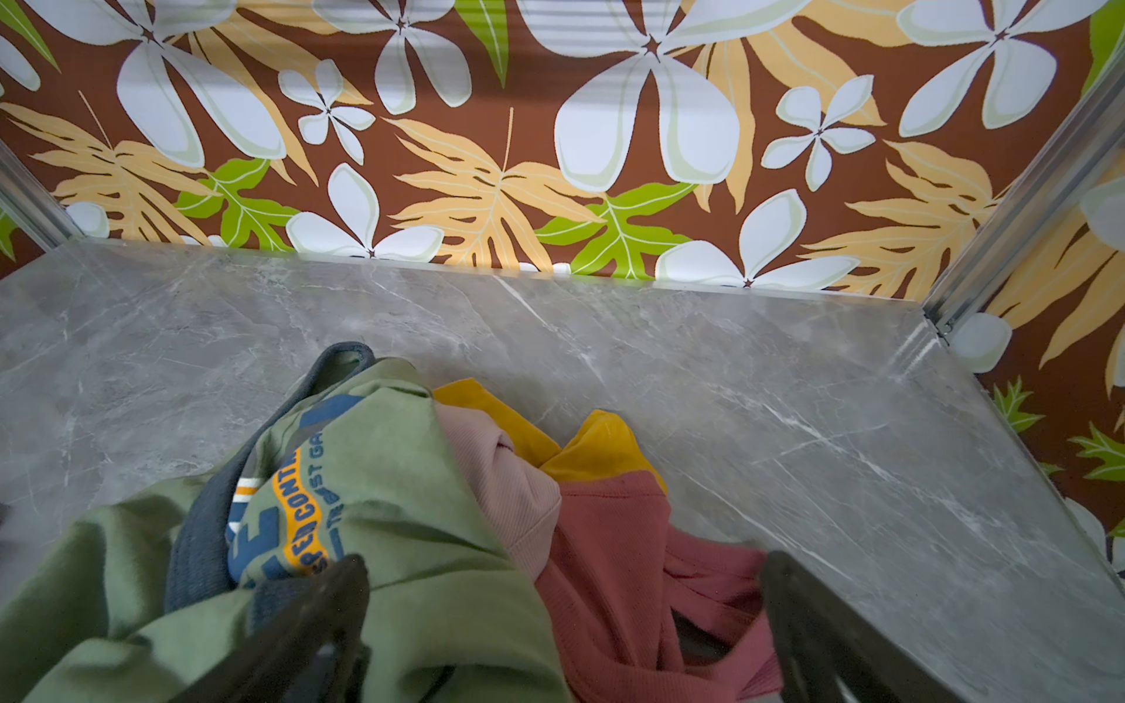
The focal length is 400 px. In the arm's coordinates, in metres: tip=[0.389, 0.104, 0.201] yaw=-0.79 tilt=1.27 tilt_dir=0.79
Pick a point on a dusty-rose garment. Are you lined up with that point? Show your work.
Dusty-rose garment: pixel (627, 569)
Where the gripper would land if lowered straight down: (560, 632)
Offset right in the picture ≈ 0.034 m
Offset up in the picture ≈ 0.040 m
Picture right, in the arm's axes = (cos(yaw), sin(yaw)) = (cos(-0.79), sin(-0.79)) = (0.704, -0.710)
Picture up, in the arm's axes = (-sin(yaw), cos(yaw)) = (0.710, 0.704)
Move = offset right · picture right + offset up · picture up = 0.034 · (0.704, -0.710) + 0.040 · (0.710, 0.704) = (0.052, 0.004) m
New position = tip + move = (0.389, 0.104) + (0.052, 0.004) = (0.441, 0.108) m
Length of the move = √(0.052² + 0.004²) = 0.052 m
Lined up (within 0.02 m)? 0.052 ≥ 0.02, so no
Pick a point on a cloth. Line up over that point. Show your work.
Cloth: pixel (517, 494)
Where the gripper would land if lowered straight down: (560, 632)
Offset right in the picture ≈ -0.020 m
Offset up in the picture ≈ 0.058 m
Picture right, in the arm's axes = (cos(yaw), sin(yaw)) = (cos(-0.79), sin(-0.79)) = (0.704, -0.710)
Picture up, in the arm's axes = (-sin(yaw), cos(yaw)) = (0.710, 0.704)
Move = offset right · picture right + offset up · picture up = -0.020 · (0.704, -0.710) + 0.058 · (0.710, 0.704) = (0.027, 0.055) m
New position = tip + move = (0.389, 0.104) + (0.027, 0.055) = (0.416, 0.159) m
Length of the move = √(0.027² + 0.055²) = 0.061 m
Lined up already (within 0.02 m)? 0.061 ≥ 0.02, so no
